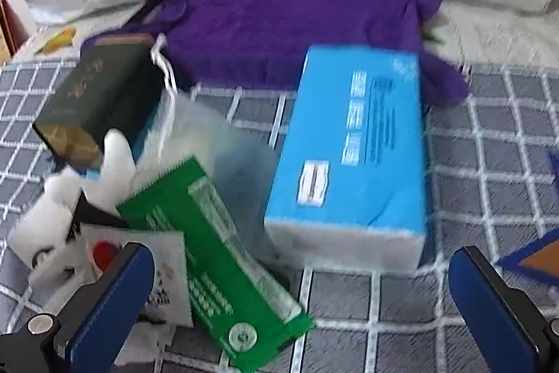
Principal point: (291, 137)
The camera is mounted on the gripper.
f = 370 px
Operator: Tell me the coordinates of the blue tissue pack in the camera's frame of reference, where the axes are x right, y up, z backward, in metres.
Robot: (0.025, -0.030, -0.195)
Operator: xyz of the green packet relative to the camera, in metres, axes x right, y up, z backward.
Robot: (-0.034, -0.092, -0.197)
